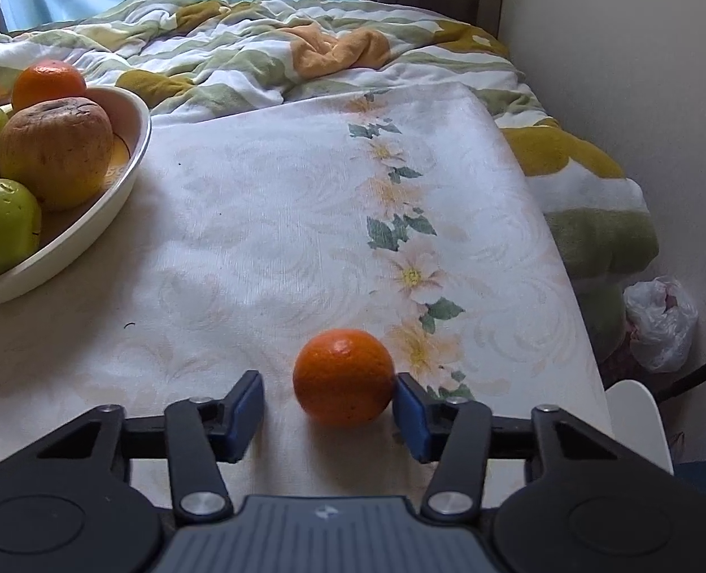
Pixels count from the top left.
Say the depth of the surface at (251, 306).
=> 185 mm.
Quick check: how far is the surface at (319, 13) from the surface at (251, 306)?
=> 966 mm.
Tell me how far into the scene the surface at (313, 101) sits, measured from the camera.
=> 303 mm.
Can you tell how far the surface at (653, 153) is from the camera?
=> 578 mm.
